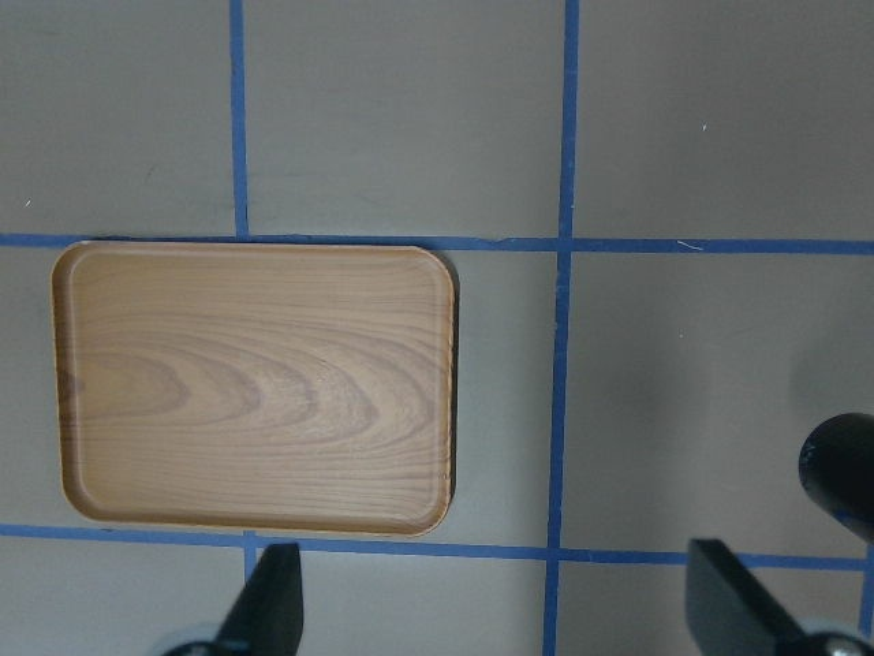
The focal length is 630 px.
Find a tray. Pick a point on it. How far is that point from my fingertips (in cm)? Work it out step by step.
Where the fingertips would meet: pixel (489, 557), depth ≈ 16.0 cm
Tray: pixel (262, 386), depth ≈ 49.6 cm
Ahead = object depth - fingertip depth = 49.6 - 16.0 = 33.6 cm
Right of the fingertips ≈ -15.2 cm
Down from the fingertips ≈ -1.4 cm
Distance = √(ahead² + right² + down²) = √(33.6² + (-15.2)² + (-1.4)²) = 36.9 cm
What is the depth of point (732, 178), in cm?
45.7
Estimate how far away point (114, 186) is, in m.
0.486
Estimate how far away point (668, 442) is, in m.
0.482
